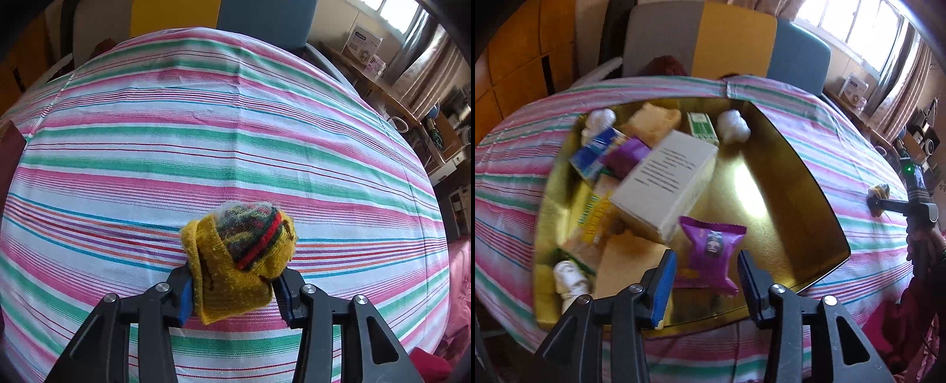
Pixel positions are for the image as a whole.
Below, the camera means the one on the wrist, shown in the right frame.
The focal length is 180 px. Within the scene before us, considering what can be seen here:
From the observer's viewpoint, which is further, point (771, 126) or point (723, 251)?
point (771, 126)

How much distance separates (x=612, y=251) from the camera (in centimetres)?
12.3

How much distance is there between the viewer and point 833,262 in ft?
0.486

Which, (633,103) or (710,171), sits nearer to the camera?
(710,171)

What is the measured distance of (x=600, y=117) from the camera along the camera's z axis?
20.0 cm

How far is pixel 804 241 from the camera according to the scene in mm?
190

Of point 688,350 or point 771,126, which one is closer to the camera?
point 688,350

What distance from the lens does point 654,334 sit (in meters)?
0.085

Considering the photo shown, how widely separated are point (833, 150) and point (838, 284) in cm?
34.2

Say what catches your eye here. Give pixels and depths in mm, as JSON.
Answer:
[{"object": "gold tray", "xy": [795, 188], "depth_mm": 202}, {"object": "purple snack packet", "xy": [711, 253], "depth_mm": 132}]

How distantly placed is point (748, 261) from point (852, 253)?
0.726 feet

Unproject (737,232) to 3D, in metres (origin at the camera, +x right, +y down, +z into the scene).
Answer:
(0.026, 0.023, 0.148)

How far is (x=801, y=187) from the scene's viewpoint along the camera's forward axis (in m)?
0.193

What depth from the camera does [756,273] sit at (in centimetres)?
8.8

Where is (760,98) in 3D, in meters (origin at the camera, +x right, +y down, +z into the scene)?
(0.137, -0.274, 0.392)

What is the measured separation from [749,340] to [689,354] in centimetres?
5.6

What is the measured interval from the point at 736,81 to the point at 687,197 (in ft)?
1.420

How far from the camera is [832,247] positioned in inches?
6.04
